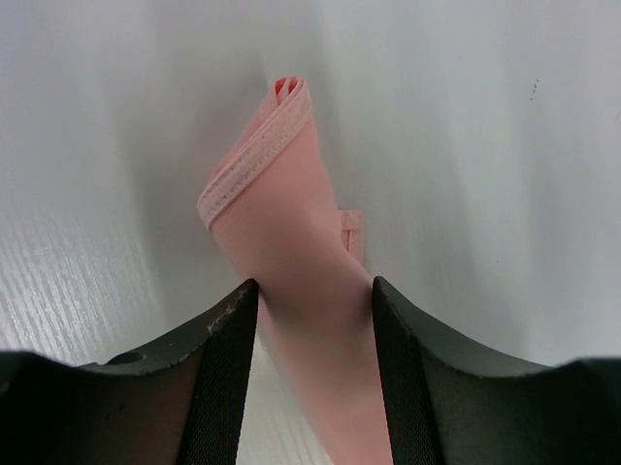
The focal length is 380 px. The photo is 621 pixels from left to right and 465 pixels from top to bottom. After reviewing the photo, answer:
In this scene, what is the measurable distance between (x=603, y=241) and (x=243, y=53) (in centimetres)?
26.5

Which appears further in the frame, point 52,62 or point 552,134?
point 552,134

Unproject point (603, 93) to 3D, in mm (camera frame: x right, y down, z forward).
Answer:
(186, -91, 244)

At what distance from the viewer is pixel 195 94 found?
0.477ft

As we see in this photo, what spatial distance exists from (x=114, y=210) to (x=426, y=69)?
15.6cm

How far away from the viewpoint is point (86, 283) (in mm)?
138

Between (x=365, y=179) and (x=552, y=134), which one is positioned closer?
(x=365, y=179)

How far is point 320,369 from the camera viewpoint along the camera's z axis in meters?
0.157

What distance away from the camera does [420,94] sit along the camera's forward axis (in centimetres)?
18.7

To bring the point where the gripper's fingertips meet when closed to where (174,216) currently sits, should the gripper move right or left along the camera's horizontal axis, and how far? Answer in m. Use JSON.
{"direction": "left", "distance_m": 0.053}

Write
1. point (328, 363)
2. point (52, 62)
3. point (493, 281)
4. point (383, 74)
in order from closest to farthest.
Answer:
point (52, 62) → point (328, 363) → point (383, 74) → point (493, 281)

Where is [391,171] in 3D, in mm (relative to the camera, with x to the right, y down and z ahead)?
(37, -30, 185)

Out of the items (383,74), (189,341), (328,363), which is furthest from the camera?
(383,74)

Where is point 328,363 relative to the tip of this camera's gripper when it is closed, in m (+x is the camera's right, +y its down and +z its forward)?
(0.007, 0.035, 0.007)

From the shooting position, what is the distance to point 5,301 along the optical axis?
12.8 cm

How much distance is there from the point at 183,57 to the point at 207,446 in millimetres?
131

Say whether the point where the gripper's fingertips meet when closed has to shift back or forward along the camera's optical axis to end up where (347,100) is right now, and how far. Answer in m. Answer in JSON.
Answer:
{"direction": "forward", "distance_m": 0.022}

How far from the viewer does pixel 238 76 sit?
151 millimetres

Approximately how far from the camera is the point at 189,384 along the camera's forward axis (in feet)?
0.224

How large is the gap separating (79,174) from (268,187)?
6.7 centimetres

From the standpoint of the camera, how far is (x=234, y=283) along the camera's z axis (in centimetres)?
16.0

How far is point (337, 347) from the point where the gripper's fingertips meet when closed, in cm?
3.0

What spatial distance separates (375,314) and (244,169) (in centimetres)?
6.9

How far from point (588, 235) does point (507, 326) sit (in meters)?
0.089

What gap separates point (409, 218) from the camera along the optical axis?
0.192 meters

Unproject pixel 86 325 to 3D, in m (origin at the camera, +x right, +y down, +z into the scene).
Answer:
(-0.085, 0.034, 0.139)

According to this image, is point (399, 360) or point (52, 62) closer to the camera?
point (399, 360)
